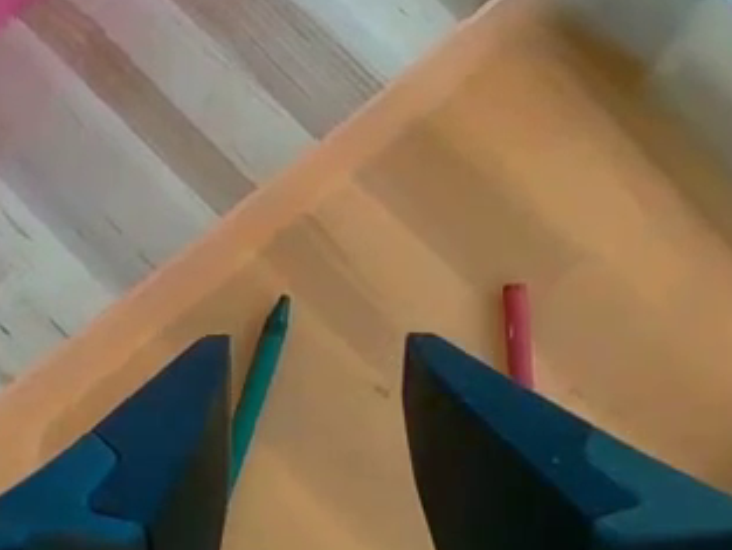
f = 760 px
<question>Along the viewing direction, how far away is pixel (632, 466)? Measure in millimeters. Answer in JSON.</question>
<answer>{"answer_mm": 74}</answer>
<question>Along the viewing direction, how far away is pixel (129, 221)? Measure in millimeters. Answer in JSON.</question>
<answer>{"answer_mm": 249}</answer>
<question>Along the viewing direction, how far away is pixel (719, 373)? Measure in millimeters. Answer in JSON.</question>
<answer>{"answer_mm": 288}</answer>
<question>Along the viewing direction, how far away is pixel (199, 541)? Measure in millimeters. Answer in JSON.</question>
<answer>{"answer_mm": 75}</answer>
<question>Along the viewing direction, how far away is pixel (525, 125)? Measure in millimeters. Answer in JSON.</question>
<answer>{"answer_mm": 286}</answer>
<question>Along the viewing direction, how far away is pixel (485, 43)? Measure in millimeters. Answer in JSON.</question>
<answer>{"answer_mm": 277}</answer>
